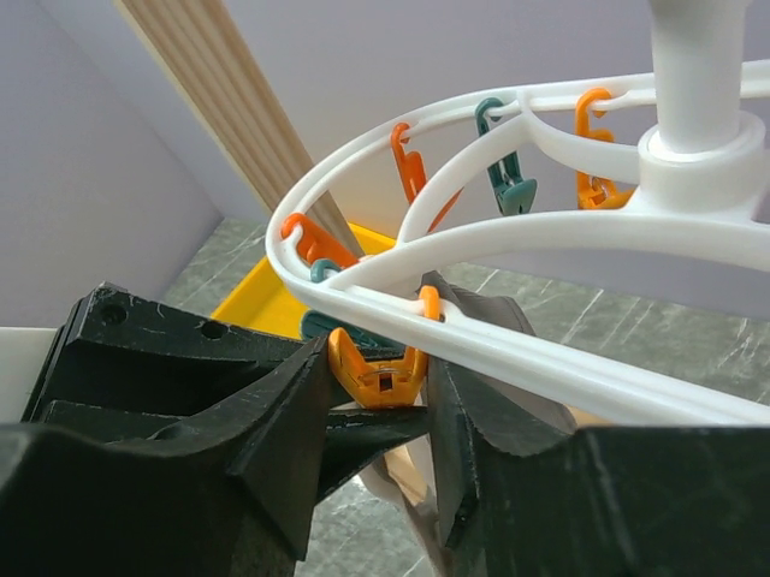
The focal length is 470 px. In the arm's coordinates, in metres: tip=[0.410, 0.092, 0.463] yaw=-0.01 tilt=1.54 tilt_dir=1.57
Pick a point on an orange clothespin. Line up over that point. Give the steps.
Orange clothespin: pixel (383, 384)
Going straight down, the gripper lands at: (377, 345)
Gap right in the image ≈ -0.005 m
Gap up in the image ≈ -0.003 m
Image right, in the arm's axes = (cos(yaw), sin(yaw)) = (cos(-0.01), sin(-0.01)) = (1.000, -0.010)
Image up, in the arm's axes = (-sin(yaw), cos(yaw)) = (0.010, 1.000)
Move = gap right · image right + gap up · image up = -0.005 · (1.000, -0.010) + (-0.003) · (0.010, 1.000) = (-0.005, -0.003) m
Target = tip + move = (0.410, 0.092) + (-0.005, -0.003) = (0.405, 0.089) m
Length of the move = √((-0.005)² + (-0.003)²) = 0.006 m
Lined up to begin with (within 0.02 m)? 0.006 < 0.02, so yes
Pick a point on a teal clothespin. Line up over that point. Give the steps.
Teal clothespin: pixel (317, 323)
Going straight down, the gripper lands at: (377, 345)
Gap right in the image ≈ -0.023 m
Gap up in the image ≈ 0.014 m
Image right, in the arm's axes = (cos(yaw), sin(yaw)) = (cos(-0.01), sin(-0.01)) = (1.000, -0.010)
Image up, in the arm's axes = (-sin(yaw), cos(yaw)) = (0.010, 1.000)
Move = gap right · image right + gap up · image up = -0.023 · (1.000, -0.010) + 0.014 · (0.010, 1.000) = (-0.023, 0.014) m
Target = tip + move = (0.410, 0.092) + (-0.023, 0.014) = (0.387, 0.106) m
Length of the move = √((-0.023)² + 0.014²) = 0.027 m
Lined up to begin with (within 0.02 m)? 0.027 ≥ 0.02, so no
